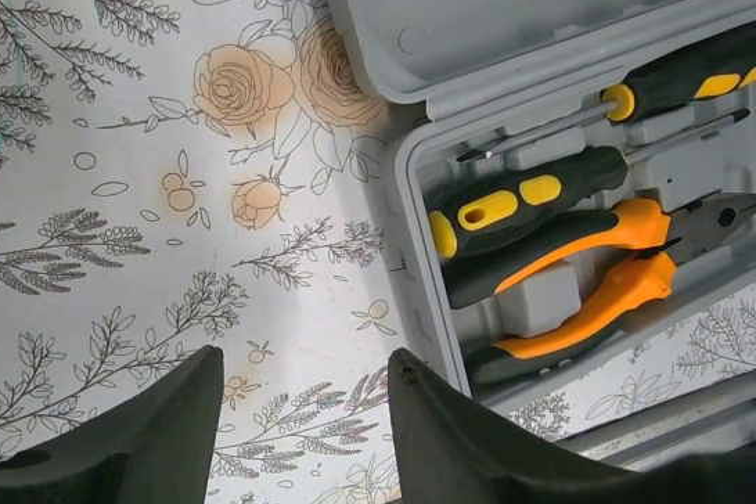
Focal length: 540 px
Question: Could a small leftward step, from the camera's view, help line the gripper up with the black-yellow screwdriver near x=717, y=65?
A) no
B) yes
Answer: A)

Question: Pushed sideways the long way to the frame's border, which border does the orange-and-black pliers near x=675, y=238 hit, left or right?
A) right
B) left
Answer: B)

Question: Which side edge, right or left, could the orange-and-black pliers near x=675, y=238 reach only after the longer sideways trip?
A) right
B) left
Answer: B)

